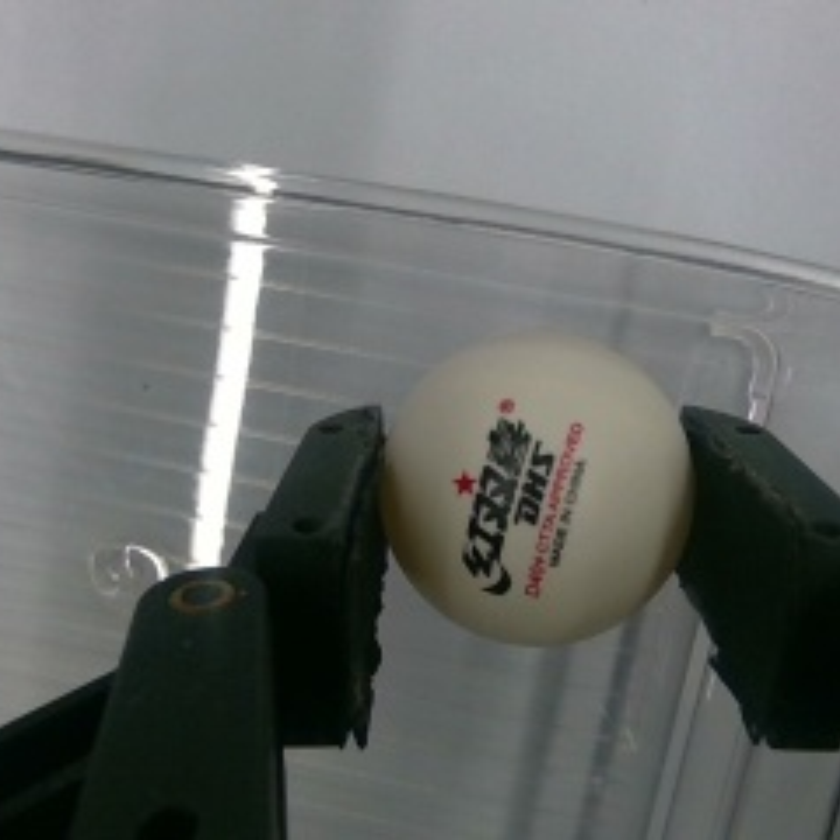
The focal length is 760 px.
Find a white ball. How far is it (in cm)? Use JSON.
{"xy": [533, 463], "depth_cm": 7.6}
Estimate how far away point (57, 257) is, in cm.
16.6
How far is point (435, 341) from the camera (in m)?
0.161
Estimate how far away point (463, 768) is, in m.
0.178
